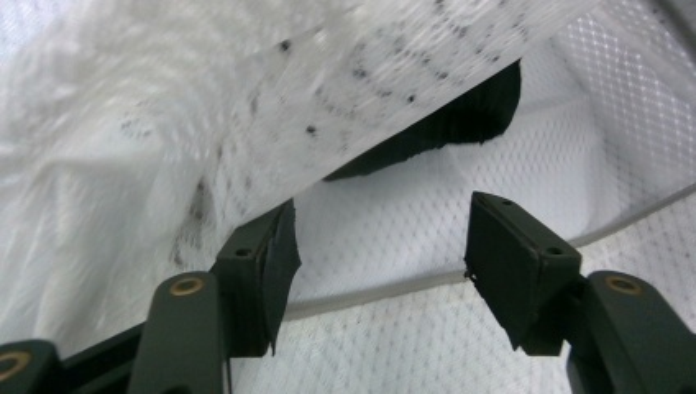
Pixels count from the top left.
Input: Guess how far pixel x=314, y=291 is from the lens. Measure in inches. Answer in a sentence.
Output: Pixel x=314, y=291 sits 5.8 inches from the camera.
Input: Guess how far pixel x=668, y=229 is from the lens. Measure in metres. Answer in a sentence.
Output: Pixel x=668, y=229 sits 0.193 metres from the camera.
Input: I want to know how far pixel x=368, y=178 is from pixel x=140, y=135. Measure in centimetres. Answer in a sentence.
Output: distance from pixel x=368, y=178 to pixel x=140, y=135 is roughly 9.5 centimetres
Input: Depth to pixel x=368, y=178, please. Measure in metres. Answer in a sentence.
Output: The distance from the camera to pixel x=368, y=178 is 0.169 metres.
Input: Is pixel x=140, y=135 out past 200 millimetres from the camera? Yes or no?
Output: No
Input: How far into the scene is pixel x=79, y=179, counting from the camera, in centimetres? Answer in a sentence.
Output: Seen from the camera, pixel x=79, y=179 lies at a depth of 11.1 centimetres.
